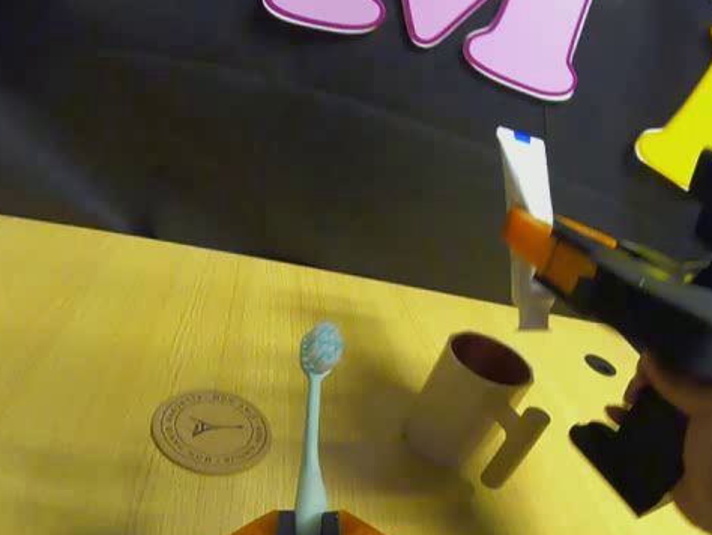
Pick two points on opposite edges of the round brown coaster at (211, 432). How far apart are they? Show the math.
Real span ≈ 8.7 cm
Edges: (150, 432), (271, 432)
Apparent span = 271 - 150 = 121 px
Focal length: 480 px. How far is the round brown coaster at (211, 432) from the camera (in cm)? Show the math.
Distance = focal length * real span / apparent span = 480 * 8.7 / 121 = 34.5 cm
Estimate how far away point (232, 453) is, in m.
0.32
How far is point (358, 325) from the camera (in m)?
0.52
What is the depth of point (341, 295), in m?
0.57
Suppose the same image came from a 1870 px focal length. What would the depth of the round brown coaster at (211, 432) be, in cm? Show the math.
Distance = focal length * real span / apparent span = 1870 * 8.7 / 121 = 134.5 cm
